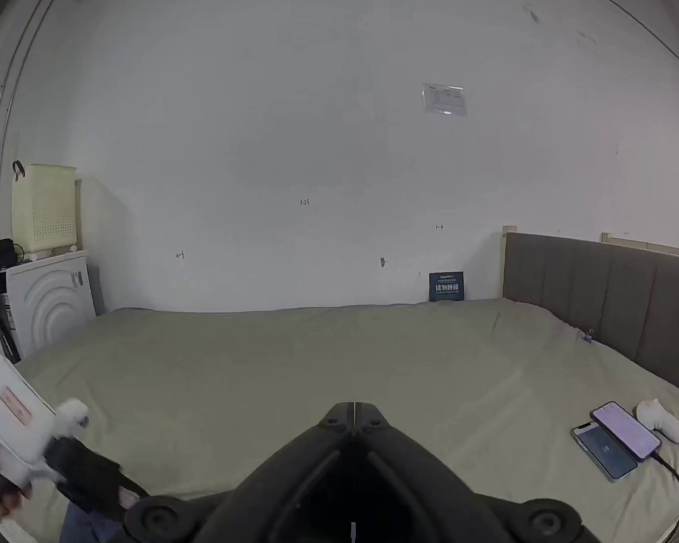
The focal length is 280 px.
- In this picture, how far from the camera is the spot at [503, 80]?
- roughly 43.1 in
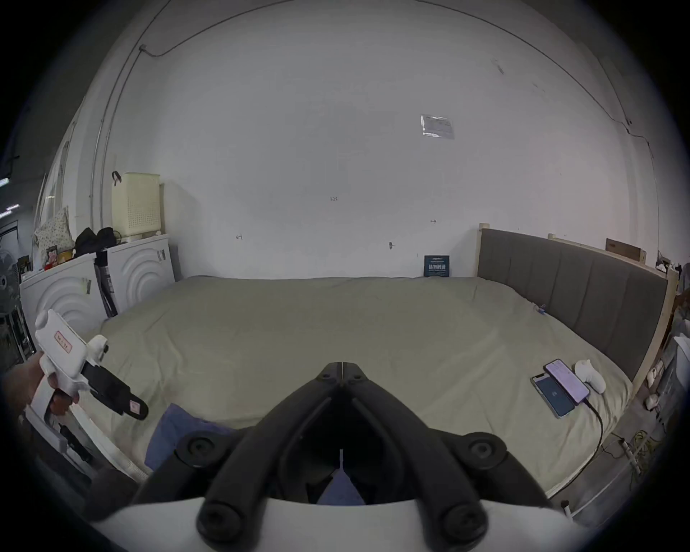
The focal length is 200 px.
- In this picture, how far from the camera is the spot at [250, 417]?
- roughly 11.8 in
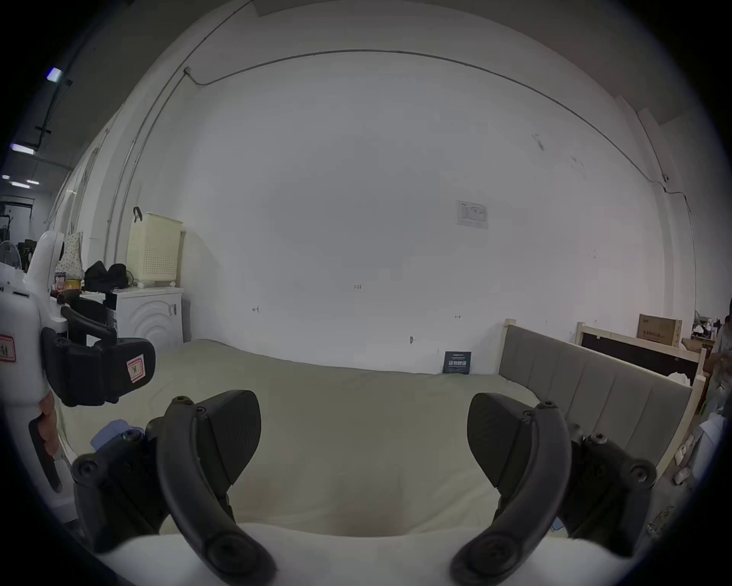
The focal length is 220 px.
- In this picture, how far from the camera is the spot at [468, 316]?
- roughly 47.4 in
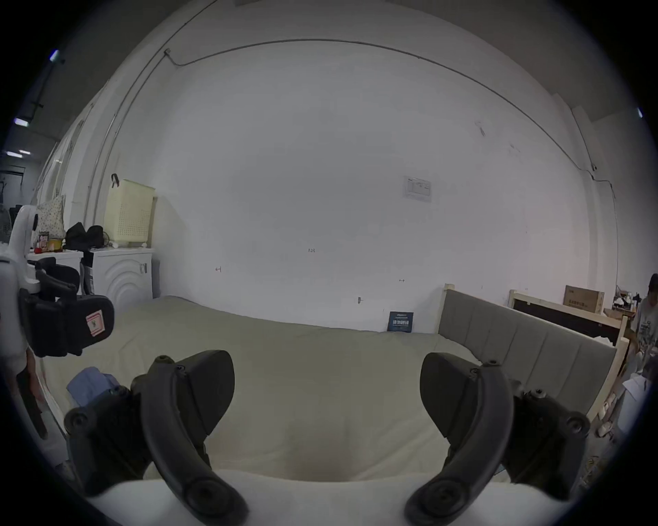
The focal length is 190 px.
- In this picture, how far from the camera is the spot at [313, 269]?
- roughly 47.7 in
